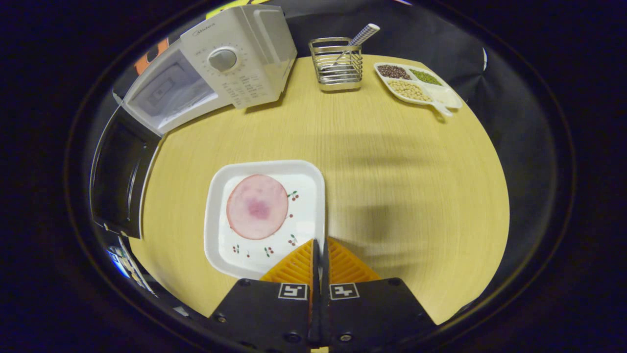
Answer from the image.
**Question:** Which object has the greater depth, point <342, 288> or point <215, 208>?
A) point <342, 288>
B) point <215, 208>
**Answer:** B)

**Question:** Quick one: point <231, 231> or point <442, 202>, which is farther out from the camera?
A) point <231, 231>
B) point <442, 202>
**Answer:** A)

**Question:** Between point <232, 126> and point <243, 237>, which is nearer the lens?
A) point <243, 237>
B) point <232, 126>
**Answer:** A)

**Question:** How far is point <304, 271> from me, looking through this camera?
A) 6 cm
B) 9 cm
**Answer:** B)

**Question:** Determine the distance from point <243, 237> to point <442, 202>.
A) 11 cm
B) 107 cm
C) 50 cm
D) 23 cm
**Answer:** D)

